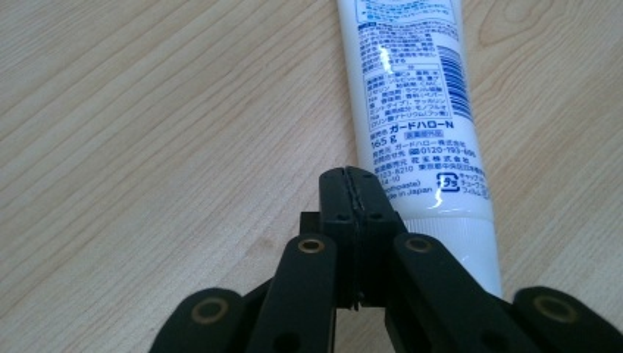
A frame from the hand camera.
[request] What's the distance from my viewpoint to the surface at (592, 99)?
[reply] Approx. 14.0 centimeters.
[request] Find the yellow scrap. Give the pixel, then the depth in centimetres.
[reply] No yellow scrap in this image.
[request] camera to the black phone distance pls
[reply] Not in view.
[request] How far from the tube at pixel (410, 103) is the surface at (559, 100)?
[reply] Approx. 8.5 centimeters.
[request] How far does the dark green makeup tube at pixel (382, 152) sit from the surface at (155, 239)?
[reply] Not in the image.
